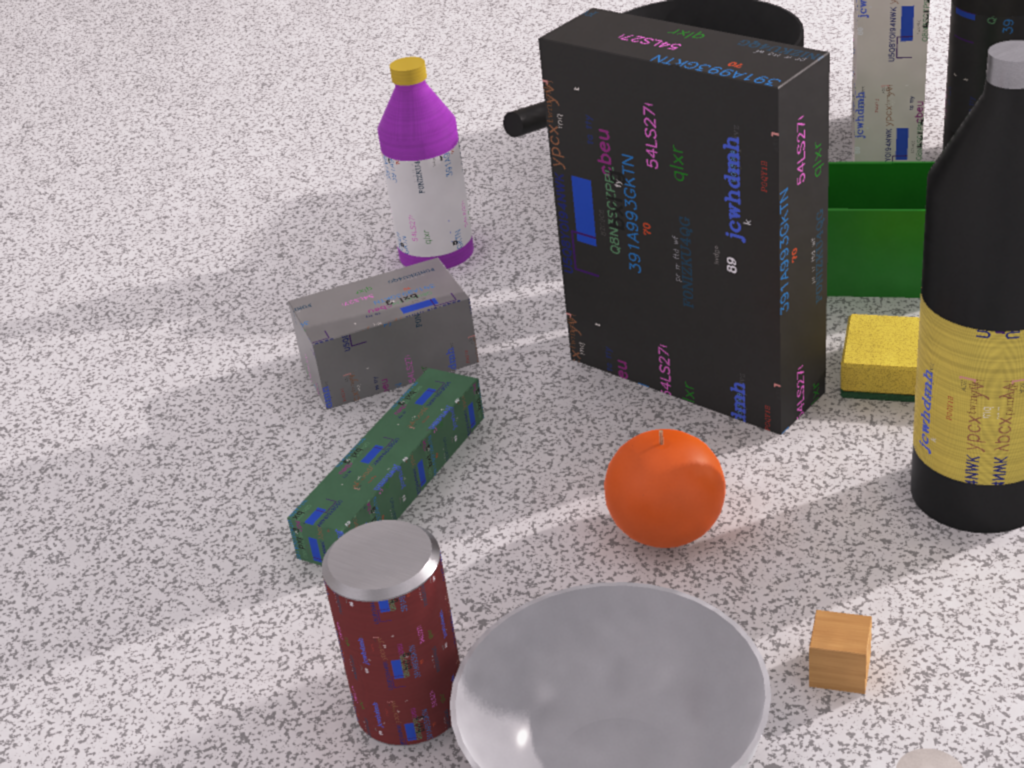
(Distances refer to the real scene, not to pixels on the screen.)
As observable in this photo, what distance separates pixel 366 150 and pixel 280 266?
9.29 inches

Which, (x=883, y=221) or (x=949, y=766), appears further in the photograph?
(x=883, y=221)

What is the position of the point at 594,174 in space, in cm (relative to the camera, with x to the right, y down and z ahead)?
(5.9, -14.9, 106.3)

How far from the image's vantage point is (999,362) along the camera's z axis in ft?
2.921

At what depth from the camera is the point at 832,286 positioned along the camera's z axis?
1.213 meters

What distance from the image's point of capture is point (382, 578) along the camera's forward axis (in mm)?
807

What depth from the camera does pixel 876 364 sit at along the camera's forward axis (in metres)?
1.080

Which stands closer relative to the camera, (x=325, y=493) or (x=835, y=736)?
(x=835, y=736)

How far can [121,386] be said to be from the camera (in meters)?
1.222

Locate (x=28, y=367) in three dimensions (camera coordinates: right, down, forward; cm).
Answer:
(-40.8, -1.4, 126.2)

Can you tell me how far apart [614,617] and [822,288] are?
1.028 feet

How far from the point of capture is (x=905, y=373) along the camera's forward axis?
1075mm

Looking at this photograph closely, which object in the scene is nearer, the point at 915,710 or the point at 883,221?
the point at 915,710

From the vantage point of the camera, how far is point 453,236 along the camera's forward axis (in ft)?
4.298

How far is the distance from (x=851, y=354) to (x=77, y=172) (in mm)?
879

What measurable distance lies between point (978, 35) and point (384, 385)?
1.942 feet

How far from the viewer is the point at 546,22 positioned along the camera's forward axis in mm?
1786
